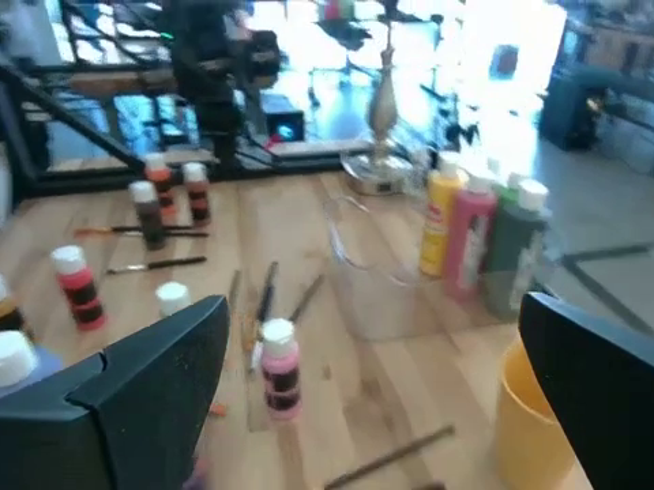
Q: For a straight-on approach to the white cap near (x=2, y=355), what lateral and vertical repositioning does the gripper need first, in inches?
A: left by 8.3 / down by 3.8
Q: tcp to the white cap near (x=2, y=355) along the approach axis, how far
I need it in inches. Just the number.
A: 4.7
